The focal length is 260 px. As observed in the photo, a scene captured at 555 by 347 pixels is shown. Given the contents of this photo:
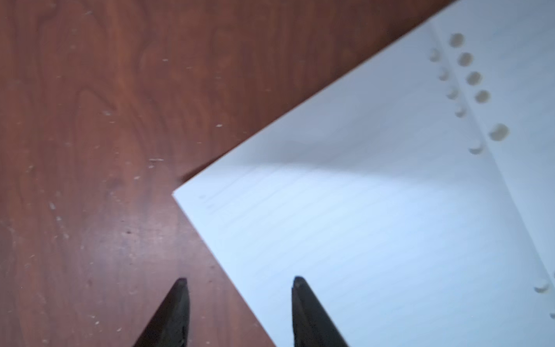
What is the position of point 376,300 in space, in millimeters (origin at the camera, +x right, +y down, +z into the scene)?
(56, 68, 168)

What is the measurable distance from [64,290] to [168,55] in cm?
15.2

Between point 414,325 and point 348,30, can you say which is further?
point 414,325

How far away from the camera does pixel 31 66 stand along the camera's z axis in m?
0.119

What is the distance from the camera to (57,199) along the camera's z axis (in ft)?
0.460

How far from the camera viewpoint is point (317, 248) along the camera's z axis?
0.156 m

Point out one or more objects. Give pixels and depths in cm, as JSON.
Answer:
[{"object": "page", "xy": [407, 239], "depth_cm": 15.8}]

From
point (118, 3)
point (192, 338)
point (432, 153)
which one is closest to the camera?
point (118, 3)

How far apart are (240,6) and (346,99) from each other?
0.067 metres

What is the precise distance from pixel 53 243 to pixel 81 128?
2.79 inches

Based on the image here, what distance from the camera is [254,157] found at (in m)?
0.140

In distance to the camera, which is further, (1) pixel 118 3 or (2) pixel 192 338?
(2) pixel 192 338

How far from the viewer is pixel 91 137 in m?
0.132

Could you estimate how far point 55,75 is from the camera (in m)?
0.121

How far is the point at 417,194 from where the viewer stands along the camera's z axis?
151 mm

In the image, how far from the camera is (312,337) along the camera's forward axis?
75 mm

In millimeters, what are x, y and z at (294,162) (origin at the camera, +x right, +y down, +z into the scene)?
(8, -6, 141)

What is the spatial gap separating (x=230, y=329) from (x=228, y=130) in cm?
11.7
